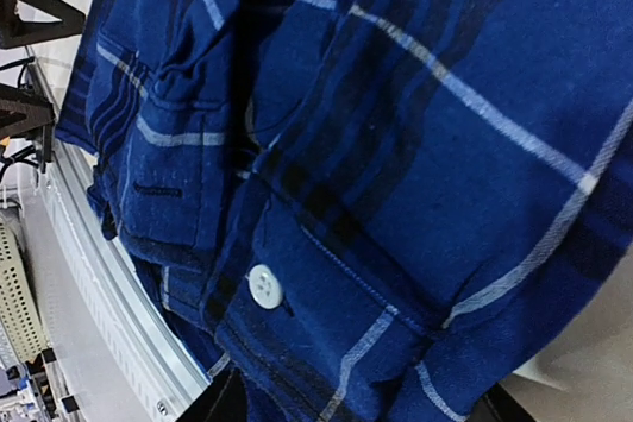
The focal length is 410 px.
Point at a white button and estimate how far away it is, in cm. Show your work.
Pixel: (267, 290)
Endpoints: (255, 267), (274, 307)
Apparent size = √((274 − 255)² + (307 − 267)²) = 44 px
Real size ≈ 1.2 cm
Depth = focal length × real size ÷ apparent size = 410 × 1.2 ÷ 44 = 11.2 cm
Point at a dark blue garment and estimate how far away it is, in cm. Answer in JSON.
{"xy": [422, 106], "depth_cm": 8.3}
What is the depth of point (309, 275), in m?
0.094
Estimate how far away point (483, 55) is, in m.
0.072
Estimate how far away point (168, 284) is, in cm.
12.7
